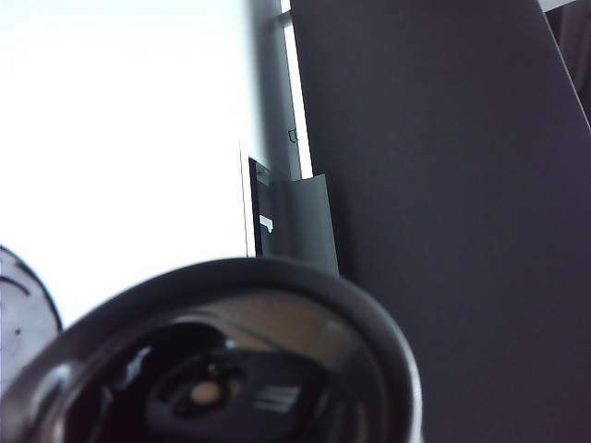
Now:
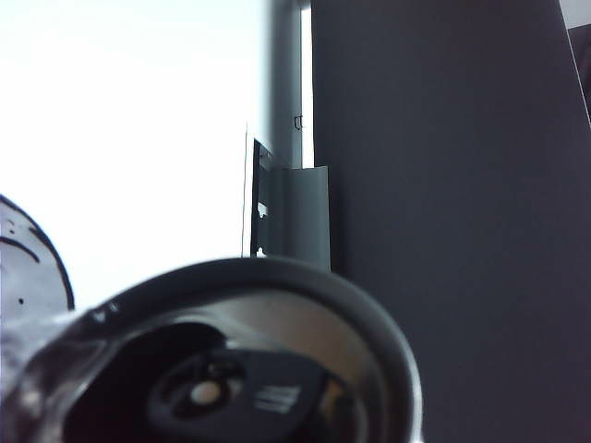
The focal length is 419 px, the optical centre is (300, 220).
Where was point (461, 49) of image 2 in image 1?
[441, 43]
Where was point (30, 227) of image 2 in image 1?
[17, 263]
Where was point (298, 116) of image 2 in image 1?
[292, 130]
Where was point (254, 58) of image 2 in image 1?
[240, 80]
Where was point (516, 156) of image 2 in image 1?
[508, 140]
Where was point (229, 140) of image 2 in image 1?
[224, 162]
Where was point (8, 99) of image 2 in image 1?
[3, 151]
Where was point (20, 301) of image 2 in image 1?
[17, 332]
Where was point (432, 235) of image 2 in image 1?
[435, 229]
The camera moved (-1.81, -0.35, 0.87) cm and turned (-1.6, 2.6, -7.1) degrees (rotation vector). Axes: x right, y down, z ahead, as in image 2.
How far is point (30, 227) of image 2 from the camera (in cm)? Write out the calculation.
Match in image 1: (17, 263)
Lens distortion: small
With the camera's turn undone = (17, 263) rotated by (1.6, -2.6, 7.1) degrees = (-14, 215)
Shift in x = -14 - 30 = -44 px
Pixels from centre = -14 - 300 = -314 px
Depth = (focal length * move right - pixels from centre * move ahead) / shift = (419 * (-1.81) - (-314) * 0.87) / (-44) = (-758.39 - (-273.18)) / (-44) = -485.21 / (-44) = 11.0 cm
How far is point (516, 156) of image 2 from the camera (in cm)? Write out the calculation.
Match in image 1: (508, 140)
Lens distortion: small
With the camera's turn undone = (508, 140) rotated by (1.6, -2.6, 7.1) degrees = (495, 154)
Shift in x = 495 - 516 = -21 px
Pixels from centre = 495 - 300 = 195 px
Depth = (focal length * move right - pixels from centre * move ahead) / shift = (419 * (-1.81) - 195 * 0.87) / (-21) = (-758.39 - 169.65) / (-21) = -928.04 / (-21) = 44.2 cm
